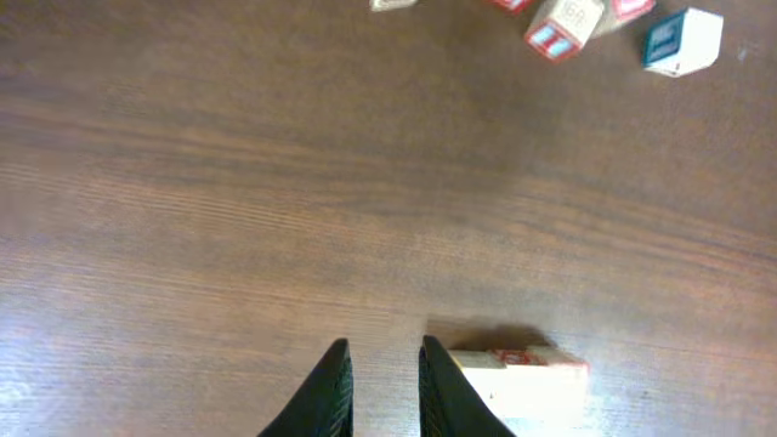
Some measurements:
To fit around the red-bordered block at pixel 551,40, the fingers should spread 3.0 centimeters.
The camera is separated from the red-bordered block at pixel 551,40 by 25.7 centimeters.
